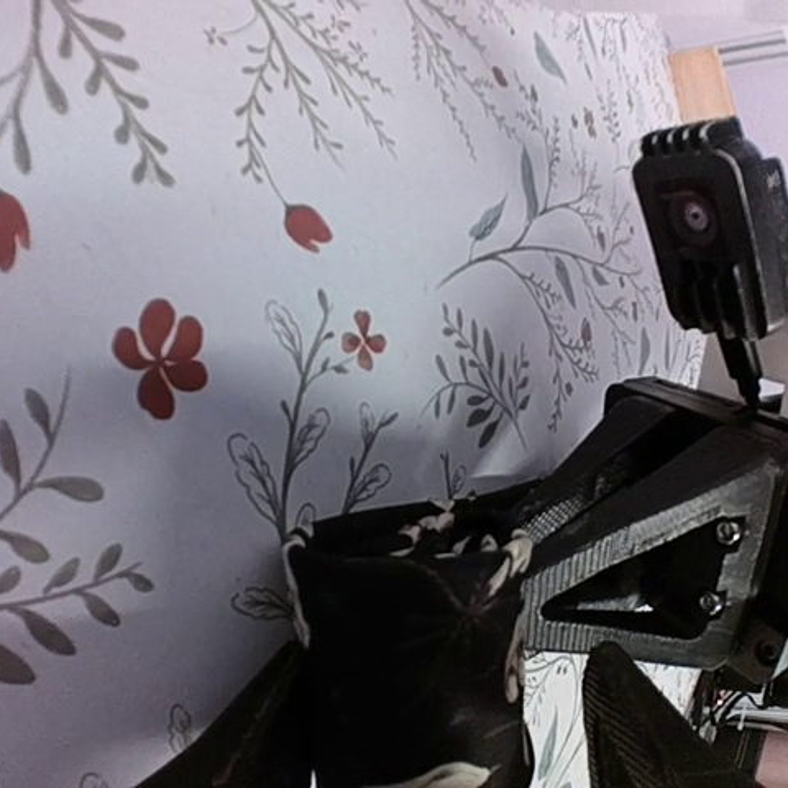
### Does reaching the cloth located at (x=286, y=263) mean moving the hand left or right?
left

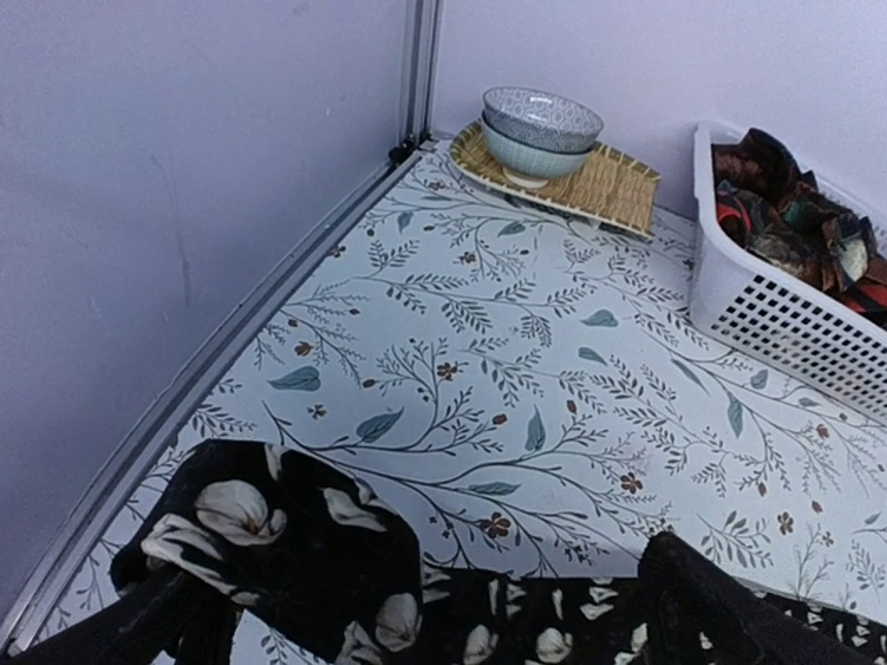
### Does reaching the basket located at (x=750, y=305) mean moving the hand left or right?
right

